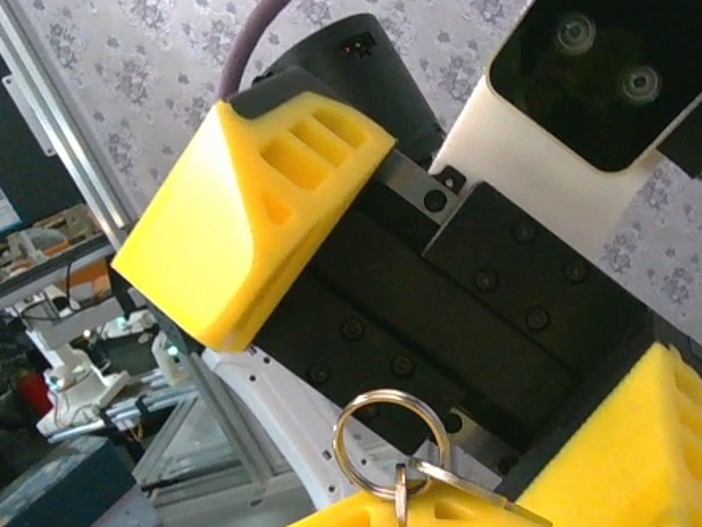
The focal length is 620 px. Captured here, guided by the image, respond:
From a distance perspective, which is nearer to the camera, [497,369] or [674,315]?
[497,369]

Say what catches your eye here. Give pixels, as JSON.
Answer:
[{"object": "key ring", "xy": [389, 442]}]

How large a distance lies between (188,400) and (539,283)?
118.6 centimetres

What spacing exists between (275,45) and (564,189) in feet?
2.004

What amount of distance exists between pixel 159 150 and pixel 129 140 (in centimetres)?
3.6

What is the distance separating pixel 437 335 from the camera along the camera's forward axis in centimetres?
12.6

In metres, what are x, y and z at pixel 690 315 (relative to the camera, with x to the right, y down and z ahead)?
(0.412, 0.063, 0.722)

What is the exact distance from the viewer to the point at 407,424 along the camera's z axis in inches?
5.23

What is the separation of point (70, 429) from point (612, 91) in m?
1.396

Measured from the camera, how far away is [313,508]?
0.774 m

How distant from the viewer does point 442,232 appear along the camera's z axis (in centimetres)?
12.3

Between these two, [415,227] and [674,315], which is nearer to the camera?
[415,227]

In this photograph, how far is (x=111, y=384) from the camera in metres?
1.331

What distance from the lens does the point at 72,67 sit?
0.724 meters

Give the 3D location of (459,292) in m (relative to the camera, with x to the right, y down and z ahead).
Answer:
(0.022, 0.006, 0.123)

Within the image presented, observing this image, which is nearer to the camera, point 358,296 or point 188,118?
point 358,296

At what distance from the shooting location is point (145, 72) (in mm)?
714

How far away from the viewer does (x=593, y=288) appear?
4.66 inches
